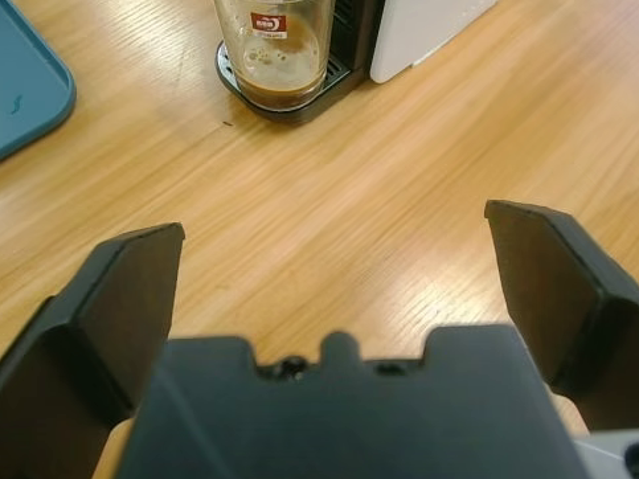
camera range to the surface at (388, 349) = 25 cm
the surface at (13, 310) camera depth = 24 cm
the surface at (13, 310) to the surface at (613, 191) dist = 43 cm
camera range to the surface at (613, 191) = 30 cm
